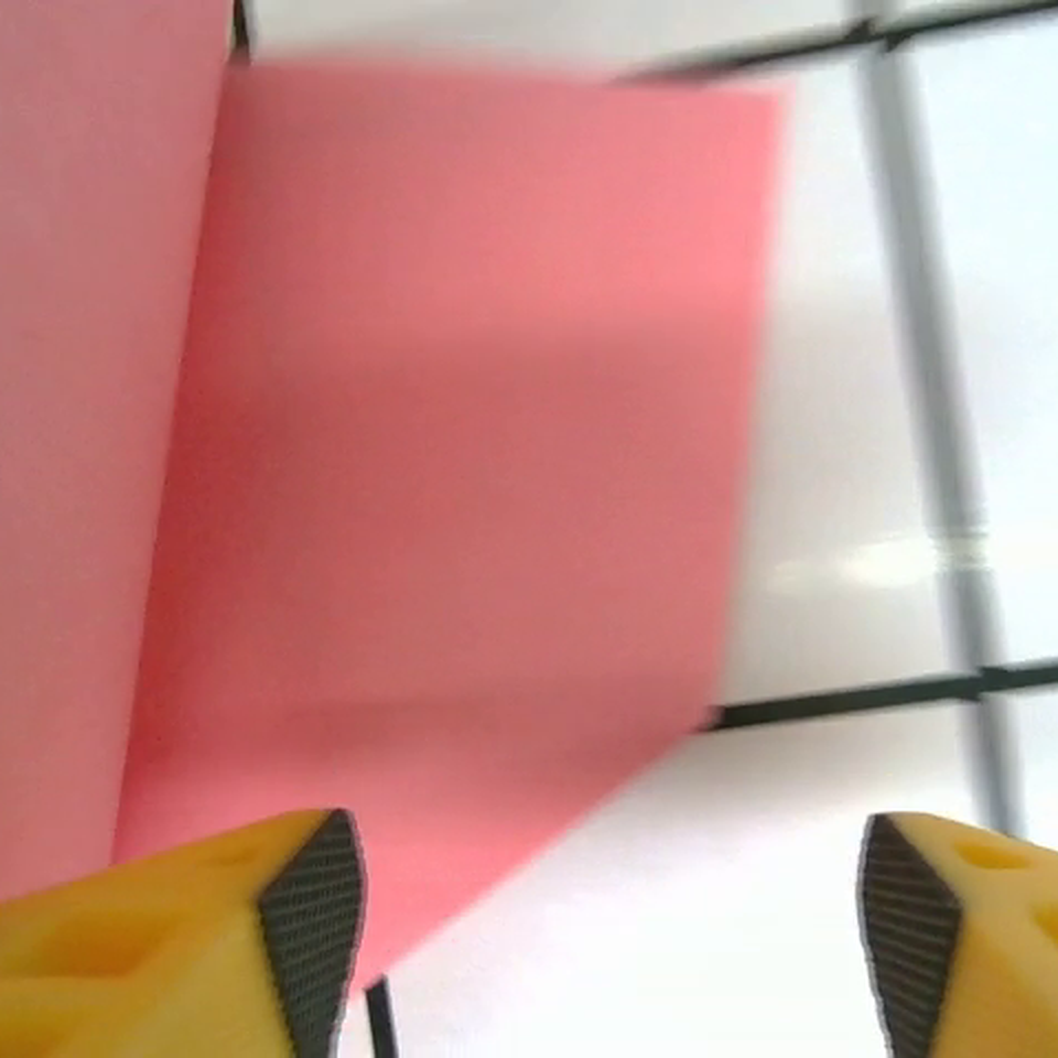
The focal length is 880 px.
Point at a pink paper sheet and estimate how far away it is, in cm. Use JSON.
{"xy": [448, 541], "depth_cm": 13.8}
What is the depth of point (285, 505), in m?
0.14
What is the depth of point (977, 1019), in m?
0.07
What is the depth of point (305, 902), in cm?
7.9
